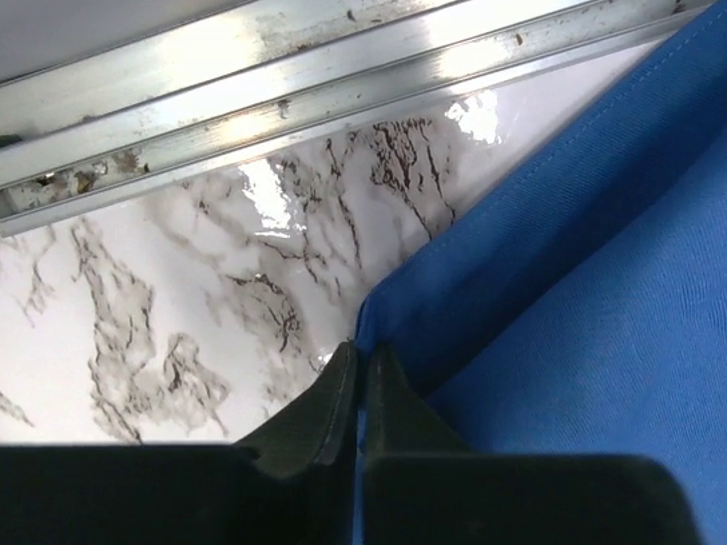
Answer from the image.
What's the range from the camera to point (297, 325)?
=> 15.1 centimetres.
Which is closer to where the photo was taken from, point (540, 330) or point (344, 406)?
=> Point (344, 406), I think.
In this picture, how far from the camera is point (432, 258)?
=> About 13.9 centimetres.
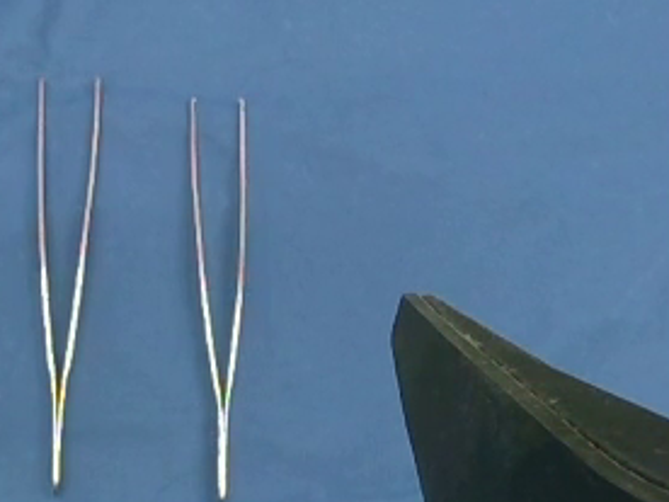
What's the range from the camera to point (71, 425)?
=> 28.9 centimetres.
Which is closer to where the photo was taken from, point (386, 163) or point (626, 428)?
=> Point (626, 428), I think.
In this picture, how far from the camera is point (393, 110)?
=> About 33.7 centimetres.
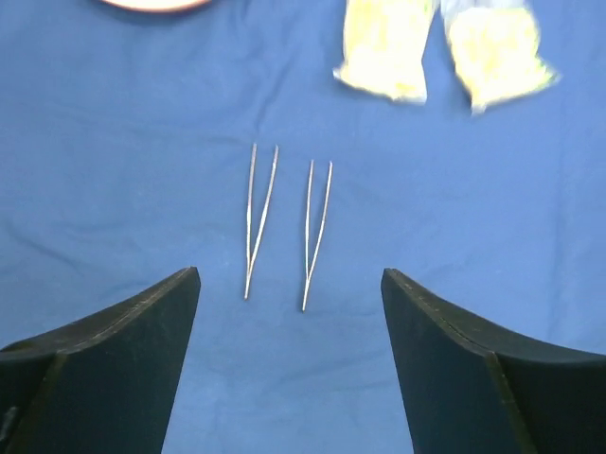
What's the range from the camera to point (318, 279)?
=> 32.8 centimetres.
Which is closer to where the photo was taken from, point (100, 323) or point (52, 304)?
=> Point (100, 323), I think.
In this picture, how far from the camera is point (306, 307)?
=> About 32.6 centimetres.
